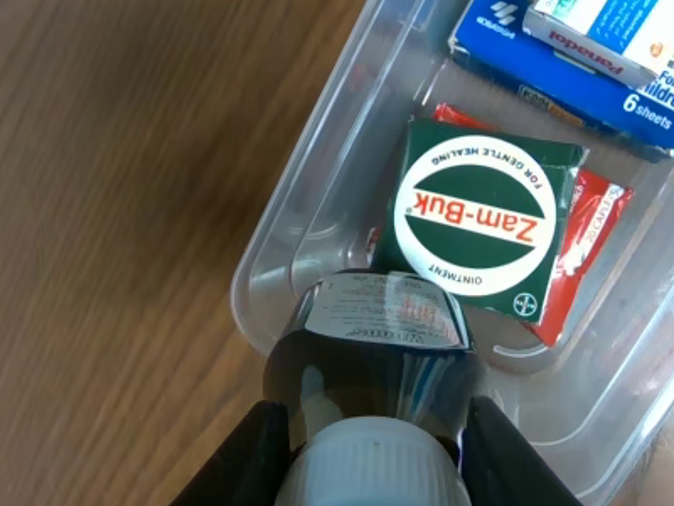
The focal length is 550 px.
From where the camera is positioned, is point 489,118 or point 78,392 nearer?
point 489,118

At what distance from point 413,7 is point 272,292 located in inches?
5.89

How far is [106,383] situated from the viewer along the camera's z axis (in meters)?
0.317

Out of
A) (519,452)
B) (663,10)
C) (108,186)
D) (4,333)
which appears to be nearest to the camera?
(519,452)

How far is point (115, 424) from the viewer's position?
0.317 metres

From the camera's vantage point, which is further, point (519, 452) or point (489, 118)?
point (489, 118)

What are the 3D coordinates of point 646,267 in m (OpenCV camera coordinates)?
(0.137, 0.006, 0.236)

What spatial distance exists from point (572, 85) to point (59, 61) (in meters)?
0.275

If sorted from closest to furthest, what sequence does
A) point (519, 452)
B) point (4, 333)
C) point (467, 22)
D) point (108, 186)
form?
point (519, 452) → point (467, 22) → point (108, 186) → point (4, 333)

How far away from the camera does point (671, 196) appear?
231mm

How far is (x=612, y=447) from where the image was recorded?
0.244 meters

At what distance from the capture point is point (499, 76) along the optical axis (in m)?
0.233

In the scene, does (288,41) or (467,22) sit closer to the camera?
(467,22)

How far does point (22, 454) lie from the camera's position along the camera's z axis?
33.7 centimetres

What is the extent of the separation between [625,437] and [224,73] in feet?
0.862

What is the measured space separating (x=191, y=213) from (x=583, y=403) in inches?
8.53

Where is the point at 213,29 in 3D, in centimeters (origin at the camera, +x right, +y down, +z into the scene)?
(-6.5, -11.8, 28.7)

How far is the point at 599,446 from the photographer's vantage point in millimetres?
246

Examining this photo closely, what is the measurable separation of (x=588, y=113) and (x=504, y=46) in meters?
0.044

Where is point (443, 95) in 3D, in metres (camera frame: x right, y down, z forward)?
(0.051, -0.074, 0.254)

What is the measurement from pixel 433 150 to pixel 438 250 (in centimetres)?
3.5

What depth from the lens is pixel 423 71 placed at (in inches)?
9.95

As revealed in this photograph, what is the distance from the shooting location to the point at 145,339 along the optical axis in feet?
1.012
